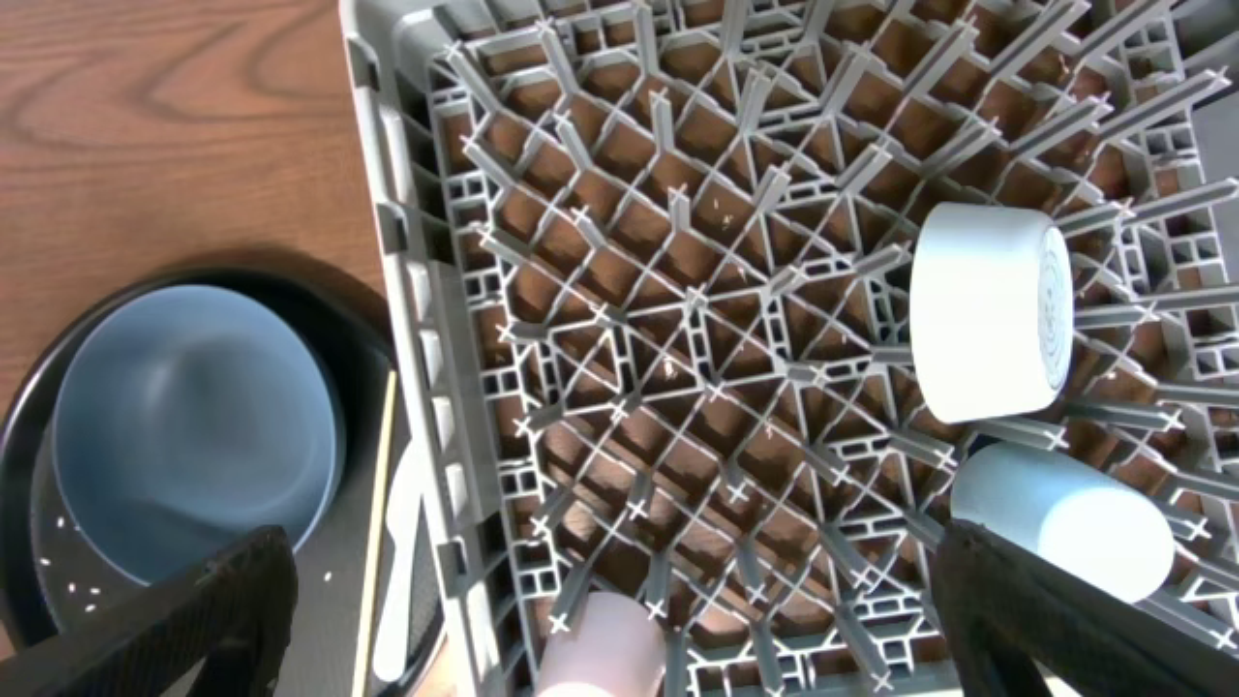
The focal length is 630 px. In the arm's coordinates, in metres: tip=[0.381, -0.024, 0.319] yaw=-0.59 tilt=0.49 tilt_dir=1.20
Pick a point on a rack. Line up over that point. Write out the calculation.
Rack: at (709, 364)
Where the gripper would land: (670, 424)
Offset right in the image ≈ 0.024 m
Offset up in the image ≈ 0.038 m
Image right, in the arm's axes = (cos(yaw), sin(yaw)) = (cos(-0.59), sin(-0.59)) = (0.831, -0.556)
Image up, in the arm's axes = (-sin(yaw), cos(yaw)) = (0.556, 0.831)
Move = offset right × image right + offset up × image up = 0.024 × (0.831, -0.556) + 0.038 × (0.556, 0.831) = (0.041, 0.018) m
Target = tip + move = (0.381, -0.024) + (0.041, 0.018) = (0.422, -0.006) m
Length of the move = √(0.041² + 0.018²) = 0.045 m
Already lined up (within 0.02 m)? 0.045 ≥ 0.02, so no
